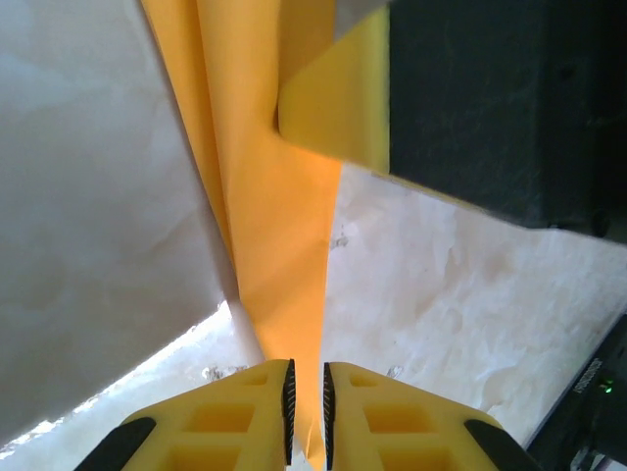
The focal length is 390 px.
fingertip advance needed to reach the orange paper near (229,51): 4.0cm
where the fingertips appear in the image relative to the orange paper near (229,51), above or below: below
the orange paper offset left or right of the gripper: 2.1cm left
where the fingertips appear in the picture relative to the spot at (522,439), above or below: above
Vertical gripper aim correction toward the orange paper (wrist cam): up
